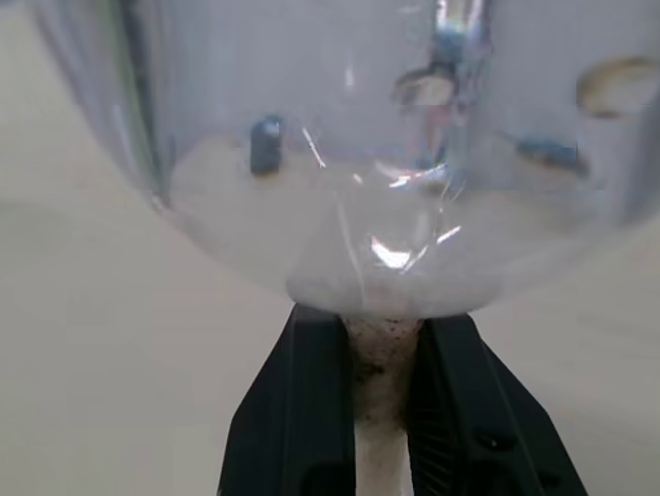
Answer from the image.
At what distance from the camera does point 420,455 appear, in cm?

It's 7 cm away.

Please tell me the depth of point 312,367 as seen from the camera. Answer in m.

Roughly 0.07 m from the viewpoint.

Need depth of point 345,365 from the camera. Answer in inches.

Its depth is about 3 in.

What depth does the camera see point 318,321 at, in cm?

Around 8 cm.

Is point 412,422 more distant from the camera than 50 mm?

yes

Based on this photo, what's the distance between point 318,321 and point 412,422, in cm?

About 2 cm, straight-line.

